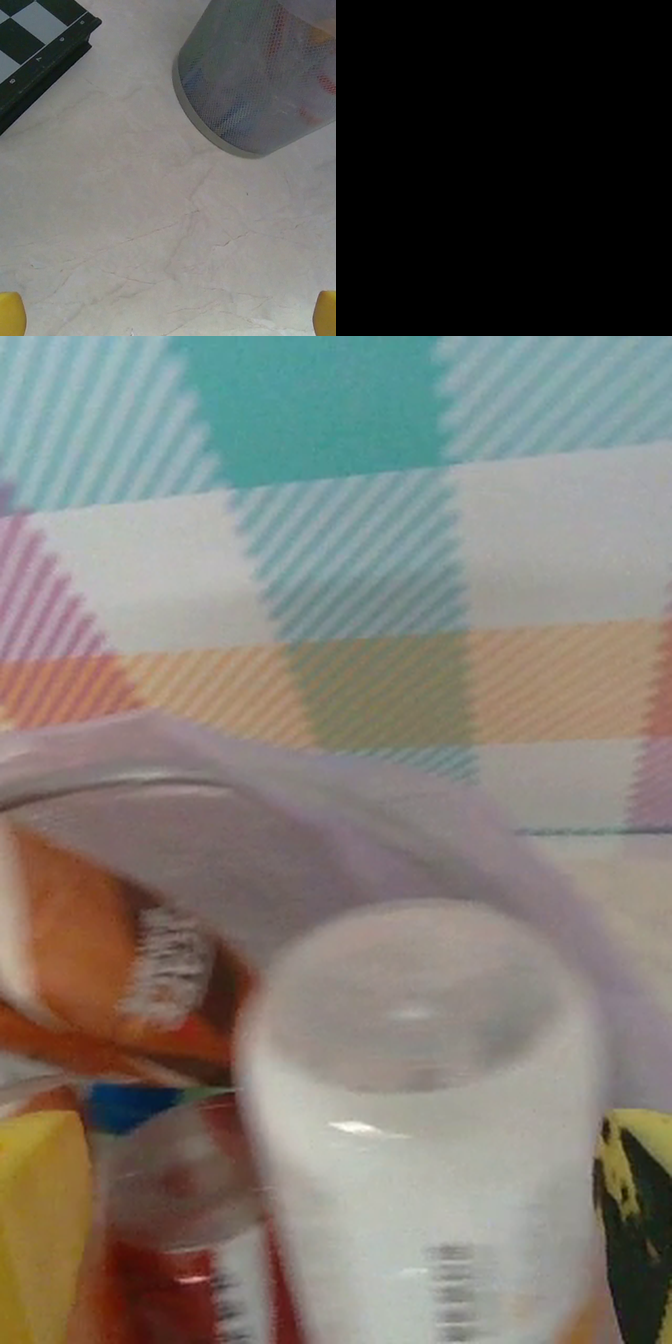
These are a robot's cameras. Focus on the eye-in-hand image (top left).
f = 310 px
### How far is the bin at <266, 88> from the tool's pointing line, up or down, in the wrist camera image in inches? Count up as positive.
+1.0

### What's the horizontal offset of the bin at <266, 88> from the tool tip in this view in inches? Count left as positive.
-4.3

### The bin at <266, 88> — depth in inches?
13.2

